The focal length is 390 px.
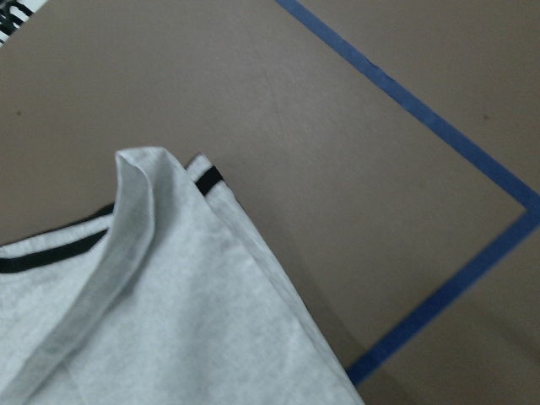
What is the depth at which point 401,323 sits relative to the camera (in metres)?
0.213

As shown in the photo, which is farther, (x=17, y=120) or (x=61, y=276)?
(x=17, y=120)

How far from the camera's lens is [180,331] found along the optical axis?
23.9 cm

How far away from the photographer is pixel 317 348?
8.67 inches

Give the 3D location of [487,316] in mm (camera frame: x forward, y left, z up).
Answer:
(204, -113, -60)

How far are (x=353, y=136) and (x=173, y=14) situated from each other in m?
0.182

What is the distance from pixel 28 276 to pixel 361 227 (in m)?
0.238

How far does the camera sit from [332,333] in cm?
22.1

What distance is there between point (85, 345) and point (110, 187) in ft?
0.358

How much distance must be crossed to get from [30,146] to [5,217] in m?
0.060

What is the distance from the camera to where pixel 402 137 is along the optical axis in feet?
0.786

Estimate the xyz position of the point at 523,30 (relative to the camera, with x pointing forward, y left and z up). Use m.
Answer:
(0.237, -0.154, 0.104)

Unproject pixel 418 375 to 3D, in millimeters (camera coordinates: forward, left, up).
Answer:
(205, -77, -92)

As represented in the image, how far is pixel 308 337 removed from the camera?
0.732 feet

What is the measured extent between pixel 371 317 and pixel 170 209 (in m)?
0.145

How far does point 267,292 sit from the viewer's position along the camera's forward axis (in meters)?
0.235

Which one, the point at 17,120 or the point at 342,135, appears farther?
the point at 17,120

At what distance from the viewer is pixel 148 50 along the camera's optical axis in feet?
1.020

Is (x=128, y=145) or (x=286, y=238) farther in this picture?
(x=128, y=145)

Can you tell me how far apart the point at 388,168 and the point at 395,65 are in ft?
0.231

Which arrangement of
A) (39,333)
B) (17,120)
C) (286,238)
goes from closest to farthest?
(286,238) → (39,333) → (17,120)

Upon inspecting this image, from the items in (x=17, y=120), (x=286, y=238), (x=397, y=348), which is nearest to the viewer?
(x=397, y=348)

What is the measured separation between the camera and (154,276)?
0.835 feet
